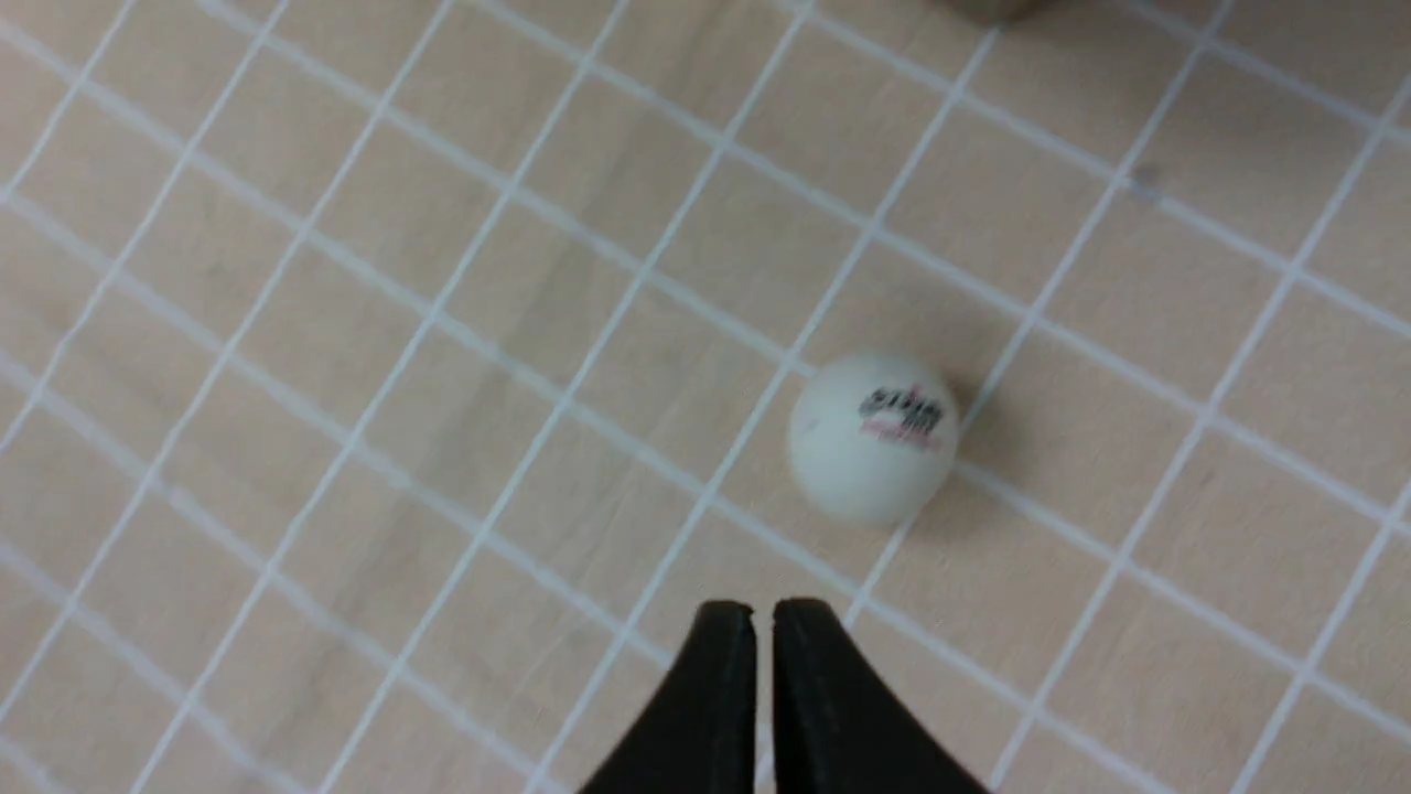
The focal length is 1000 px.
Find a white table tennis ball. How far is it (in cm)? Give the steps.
Pixel: (874, 431)
Endpoints: (873, 354), (873, 525)
Size in the image = 525 - 354 = 171 px
True size ≈ 3.9 cm
Distance = focal length × true size / size in the image = 1000 × 3.9 / 171 = 22.8 cm
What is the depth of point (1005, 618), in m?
0.247
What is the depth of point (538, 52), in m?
0.289
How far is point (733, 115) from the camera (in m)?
0.277
